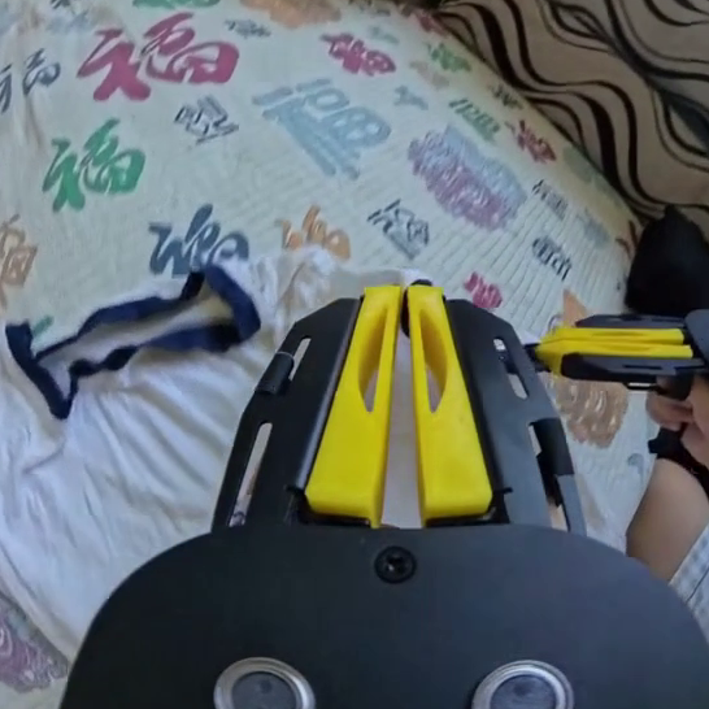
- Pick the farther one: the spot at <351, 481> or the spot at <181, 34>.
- The spot at <181, 34>
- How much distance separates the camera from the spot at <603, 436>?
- About 33.5 cm
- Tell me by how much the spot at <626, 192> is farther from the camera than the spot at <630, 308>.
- About 9.6 cm
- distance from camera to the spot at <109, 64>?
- About 27.1 cm
